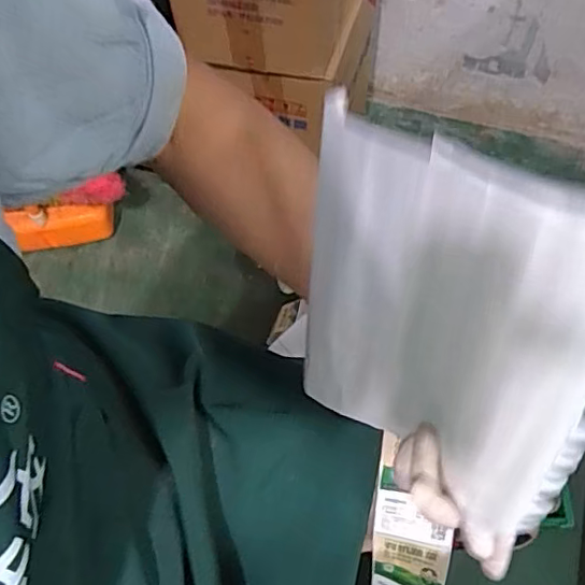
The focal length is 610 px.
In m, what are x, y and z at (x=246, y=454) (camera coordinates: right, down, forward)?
(-0.033, 0.118, 0.438)

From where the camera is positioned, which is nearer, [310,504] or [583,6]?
[310,504]

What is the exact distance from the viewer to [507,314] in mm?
260

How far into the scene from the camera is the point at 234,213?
370 millimetres

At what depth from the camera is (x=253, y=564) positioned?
1.467 feet

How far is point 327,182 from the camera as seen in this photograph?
0.287 metres

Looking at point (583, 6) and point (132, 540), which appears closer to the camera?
point (132, 540)

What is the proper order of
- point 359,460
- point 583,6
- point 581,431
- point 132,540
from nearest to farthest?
point 581,431 → point 132,540 → point 359,460 → point 583,6

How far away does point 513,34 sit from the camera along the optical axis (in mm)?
1327

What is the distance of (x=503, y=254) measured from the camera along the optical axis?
246 mm

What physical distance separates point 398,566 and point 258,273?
35.51 inches

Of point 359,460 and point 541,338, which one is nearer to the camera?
point 541,338

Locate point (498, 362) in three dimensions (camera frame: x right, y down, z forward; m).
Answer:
(0.095, 0.033, 0.274)

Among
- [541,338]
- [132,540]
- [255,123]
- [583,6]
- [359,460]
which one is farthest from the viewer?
[583,6]

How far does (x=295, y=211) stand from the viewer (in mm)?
356

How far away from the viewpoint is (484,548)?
358mm

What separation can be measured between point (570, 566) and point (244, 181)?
1123 mm

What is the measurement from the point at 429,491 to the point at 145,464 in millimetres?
200

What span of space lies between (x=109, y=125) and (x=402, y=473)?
0.260 metres

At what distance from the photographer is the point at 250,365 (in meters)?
0.499

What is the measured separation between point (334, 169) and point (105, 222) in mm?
1163

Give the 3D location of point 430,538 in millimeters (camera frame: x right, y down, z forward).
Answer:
(102, 181, 433)

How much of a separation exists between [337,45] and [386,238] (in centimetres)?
81.5
